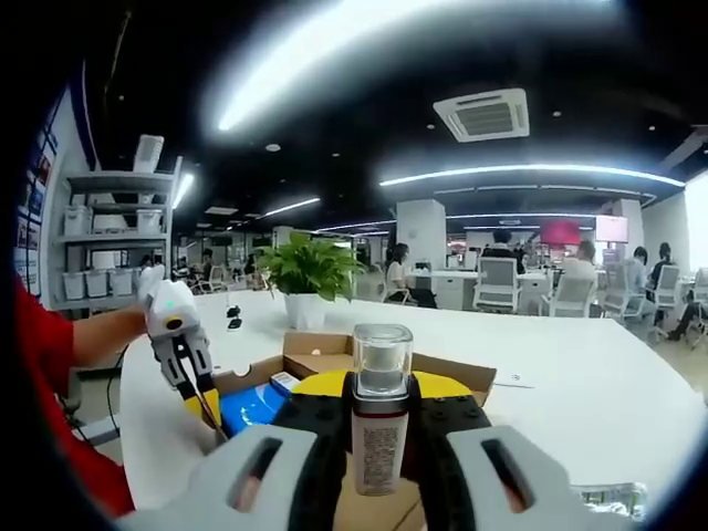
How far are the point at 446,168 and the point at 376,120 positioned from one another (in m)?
1.613

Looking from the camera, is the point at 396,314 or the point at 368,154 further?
the point at 368,154

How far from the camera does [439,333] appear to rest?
0.727 metres

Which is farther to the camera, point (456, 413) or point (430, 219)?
point (430, 219)

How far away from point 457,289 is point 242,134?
3.551 meters

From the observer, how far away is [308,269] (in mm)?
738

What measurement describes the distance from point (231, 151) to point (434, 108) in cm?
274.2

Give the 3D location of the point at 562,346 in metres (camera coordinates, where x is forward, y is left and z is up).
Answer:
(0.476, -0.545, -0.222)

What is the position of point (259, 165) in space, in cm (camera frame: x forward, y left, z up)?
(315.3, 181.1, 166.8)

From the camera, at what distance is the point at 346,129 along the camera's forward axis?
2.494m

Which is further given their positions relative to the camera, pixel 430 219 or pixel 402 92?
pixel 430 219

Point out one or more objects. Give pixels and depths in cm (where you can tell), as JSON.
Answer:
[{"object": "box", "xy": [321, 354]}, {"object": "white bottle", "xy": [381, 448], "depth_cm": 9.1}, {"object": "potted plant", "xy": [308, 271], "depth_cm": 73.4}, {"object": "tissue pack", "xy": [252, 407], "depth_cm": 23.2}]

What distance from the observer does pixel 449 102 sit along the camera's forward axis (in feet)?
5.644

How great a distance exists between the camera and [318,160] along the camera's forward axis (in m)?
3.271

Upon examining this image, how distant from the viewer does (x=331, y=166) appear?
11.403ft

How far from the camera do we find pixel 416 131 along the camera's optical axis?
8.099ft

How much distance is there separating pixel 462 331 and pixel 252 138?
3197 millimetres

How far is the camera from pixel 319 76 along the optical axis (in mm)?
1555
